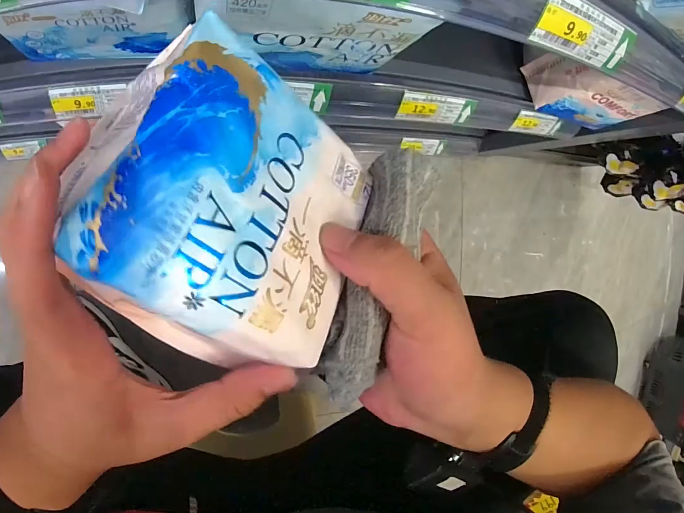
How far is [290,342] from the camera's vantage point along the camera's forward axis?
0.16 m

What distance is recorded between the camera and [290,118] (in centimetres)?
15.8

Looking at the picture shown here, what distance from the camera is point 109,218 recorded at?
10.0cm

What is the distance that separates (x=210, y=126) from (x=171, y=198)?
3.0 cm

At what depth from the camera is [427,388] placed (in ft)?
0.59

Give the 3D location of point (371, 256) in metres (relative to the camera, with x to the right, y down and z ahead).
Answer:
(0.012, 0.000, 0.162)

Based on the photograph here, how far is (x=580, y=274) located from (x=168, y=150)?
1.28m

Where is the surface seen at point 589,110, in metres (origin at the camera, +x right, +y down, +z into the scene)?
(0.296, -0.156, 0.367)

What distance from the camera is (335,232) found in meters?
0.17

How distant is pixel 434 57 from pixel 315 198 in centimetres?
26.9

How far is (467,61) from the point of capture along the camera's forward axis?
1.188ft

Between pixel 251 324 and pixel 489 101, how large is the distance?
376 millimetres

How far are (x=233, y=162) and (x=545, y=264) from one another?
1076mm

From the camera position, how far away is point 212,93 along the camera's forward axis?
0.13 m

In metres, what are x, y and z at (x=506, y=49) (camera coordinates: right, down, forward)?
(0.196, -0.225, 0.372)

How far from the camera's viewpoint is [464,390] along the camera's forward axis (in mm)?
185

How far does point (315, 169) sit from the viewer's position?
0.17 m
